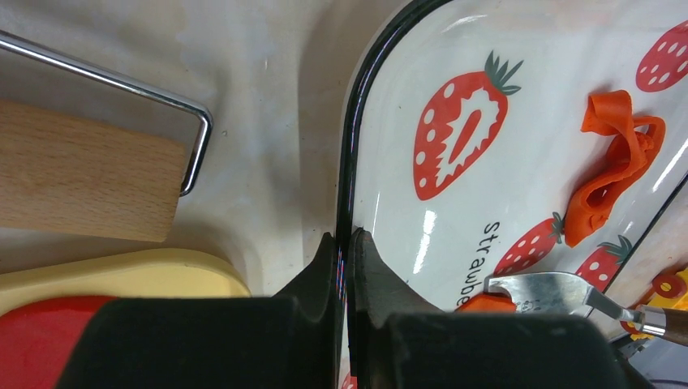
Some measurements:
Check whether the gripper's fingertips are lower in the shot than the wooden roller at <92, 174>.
yes

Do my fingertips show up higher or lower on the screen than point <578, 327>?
higher

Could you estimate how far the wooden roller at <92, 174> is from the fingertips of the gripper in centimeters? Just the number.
9.3

